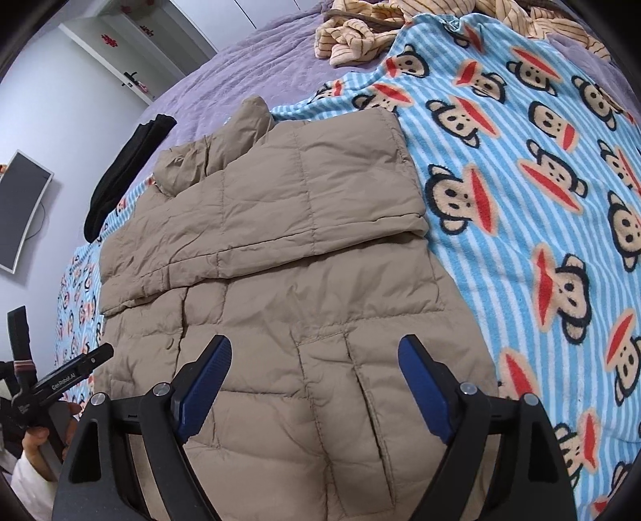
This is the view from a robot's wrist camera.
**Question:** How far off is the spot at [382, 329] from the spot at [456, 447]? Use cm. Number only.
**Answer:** 10.7

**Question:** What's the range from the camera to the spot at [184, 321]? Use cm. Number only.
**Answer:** 23.1

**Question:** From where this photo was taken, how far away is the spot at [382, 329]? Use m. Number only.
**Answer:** 0.150

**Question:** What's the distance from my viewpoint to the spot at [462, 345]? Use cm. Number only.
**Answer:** 12.7

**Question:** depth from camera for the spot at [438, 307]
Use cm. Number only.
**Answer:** 14.5

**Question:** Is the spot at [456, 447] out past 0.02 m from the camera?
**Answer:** yep

